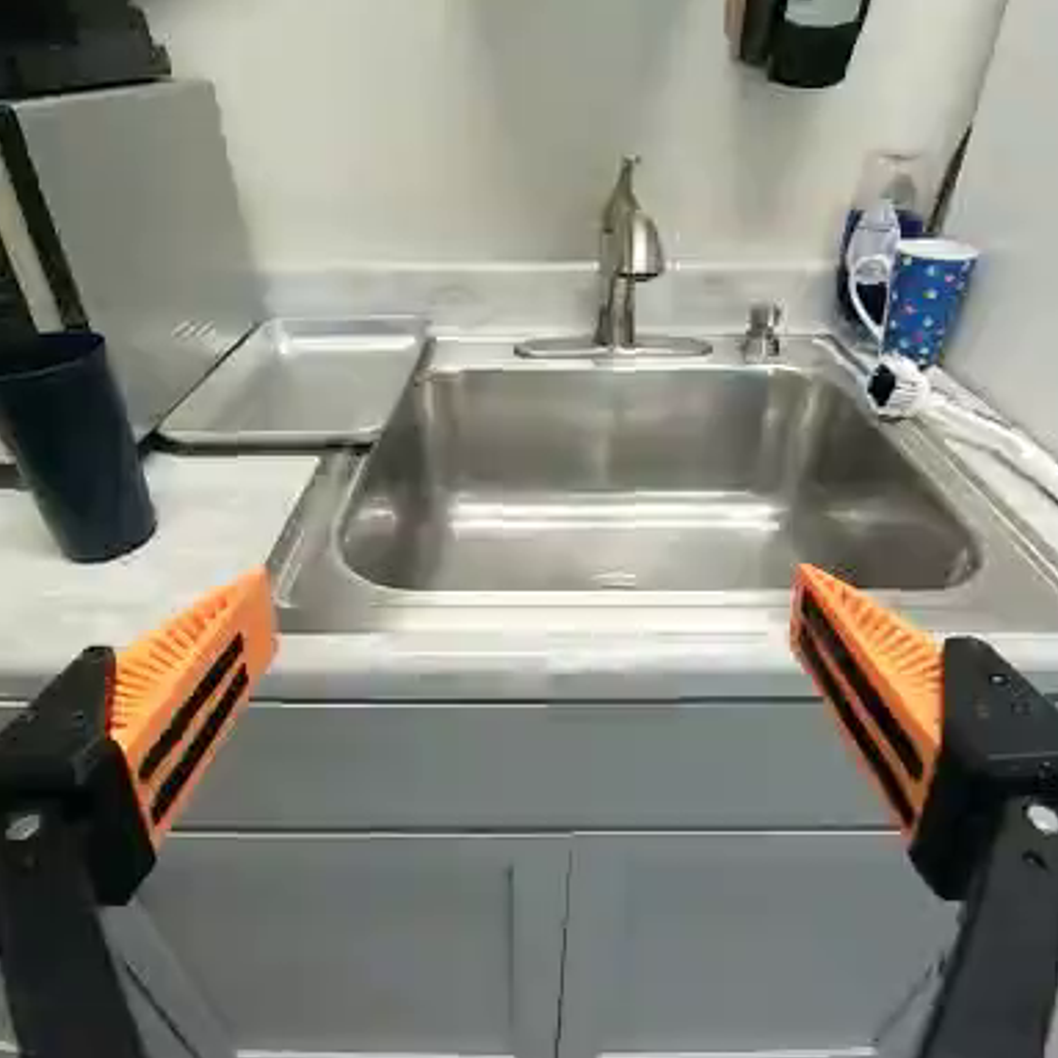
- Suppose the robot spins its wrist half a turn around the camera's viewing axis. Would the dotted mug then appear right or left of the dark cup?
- left
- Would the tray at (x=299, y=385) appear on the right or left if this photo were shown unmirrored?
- left
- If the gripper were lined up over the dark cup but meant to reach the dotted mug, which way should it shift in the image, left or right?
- right
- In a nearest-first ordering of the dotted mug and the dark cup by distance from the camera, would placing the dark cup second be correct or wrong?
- wrong
